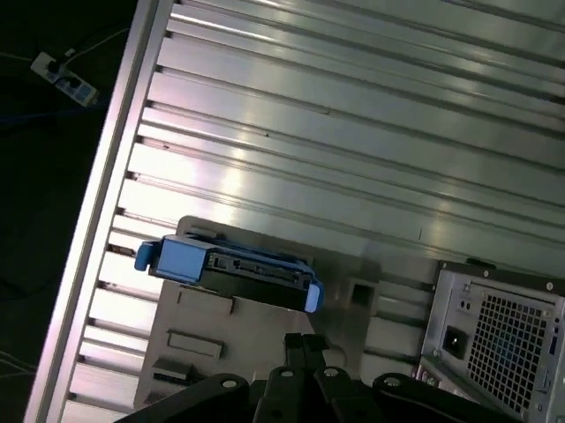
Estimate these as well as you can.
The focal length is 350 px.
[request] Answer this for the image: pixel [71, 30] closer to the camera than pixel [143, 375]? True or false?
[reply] false
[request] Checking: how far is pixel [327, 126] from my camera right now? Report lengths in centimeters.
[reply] 38.2
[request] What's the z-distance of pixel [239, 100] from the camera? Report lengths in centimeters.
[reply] 38.1
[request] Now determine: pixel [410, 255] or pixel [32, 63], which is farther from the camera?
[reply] pixel [32, 63]
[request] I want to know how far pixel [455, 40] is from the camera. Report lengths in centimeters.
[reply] 38.9
